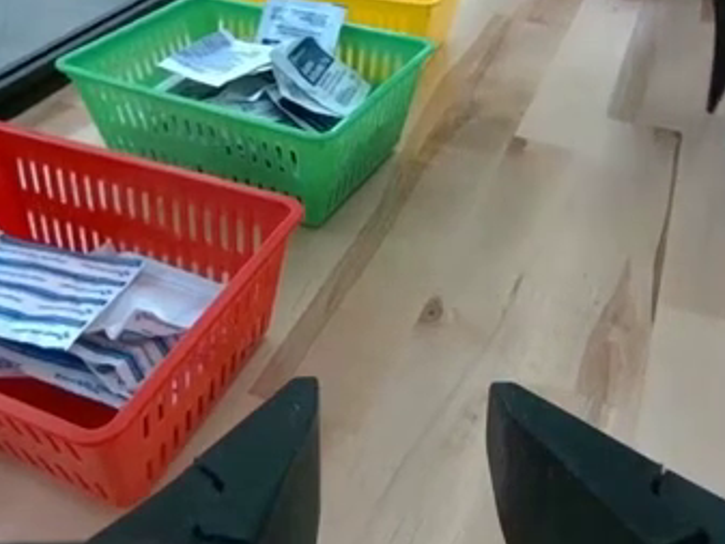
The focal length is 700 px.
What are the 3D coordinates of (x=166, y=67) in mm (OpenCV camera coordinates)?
(-93, -97, 330)

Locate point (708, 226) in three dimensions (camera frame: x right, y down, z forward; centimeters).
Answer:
(16.4, -2.1, 33.4)

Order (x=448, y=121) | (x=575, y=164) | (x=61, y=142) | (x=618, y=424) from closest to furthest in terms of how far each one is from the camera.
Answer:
(x=618, y=424) → (x=61, y=142) → (x=575, y=164) → (x=448, y=121)

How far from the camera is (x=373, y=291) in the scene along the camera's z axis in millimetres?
296

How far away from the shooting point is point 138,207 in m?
0.271

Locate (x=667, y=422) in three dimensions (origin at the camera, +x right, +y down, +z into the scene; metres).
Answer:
(0.108, 0.053, 0.246)

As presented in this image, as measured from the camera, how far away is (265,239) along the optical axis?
0.767 ft

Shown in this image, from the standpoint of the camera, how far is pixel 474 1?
1.846 ft

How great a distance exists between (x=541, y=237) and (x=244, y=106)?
150mm

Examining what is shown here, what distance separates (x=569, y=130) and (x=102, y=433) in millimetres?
319

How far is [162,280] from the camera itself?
0.265m

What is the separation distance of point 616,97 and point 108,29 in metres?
0.333

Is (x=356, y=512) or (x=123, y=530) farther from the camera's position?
(x=356, y=512)

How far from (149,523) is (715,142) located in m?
0.408

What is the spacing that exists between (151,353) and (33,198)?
0.107 m

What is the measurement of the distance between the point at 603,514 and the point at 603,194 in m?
0.307

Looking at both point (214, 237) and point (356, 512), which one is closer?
point (356, 512)

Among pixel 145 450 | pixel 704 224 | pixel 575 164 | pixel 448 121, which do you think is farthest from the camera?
pixel 448 121

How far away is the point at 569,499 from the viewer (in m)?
0.076

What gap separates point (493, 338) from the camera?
276 millimetres

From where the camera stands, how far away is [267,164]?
316 millimetres

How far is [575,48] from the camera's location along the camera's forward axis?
1.618 feet

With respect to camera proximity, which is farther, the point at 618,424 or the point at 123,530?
the point at 618,424
